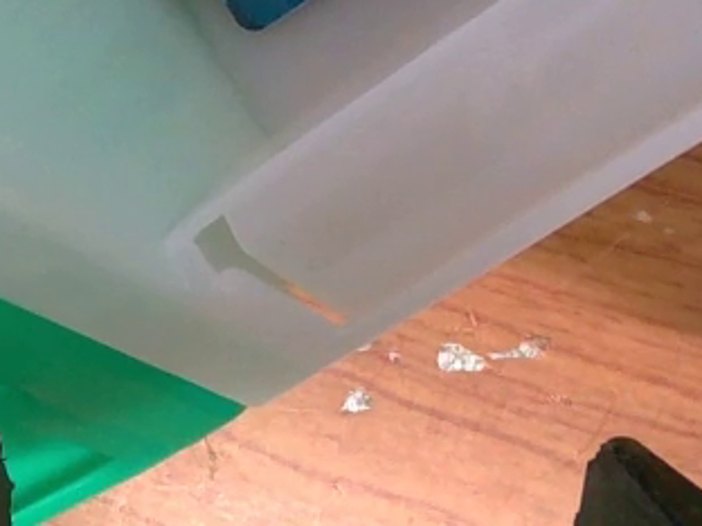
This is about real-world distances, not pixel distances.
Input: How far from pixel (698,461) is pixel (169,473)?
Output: 3.1 inches
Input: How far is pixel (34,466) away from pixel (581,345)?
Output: 2.9 inches
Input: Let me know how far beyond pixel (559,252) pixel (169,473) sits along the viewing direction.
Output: 0.9 inches
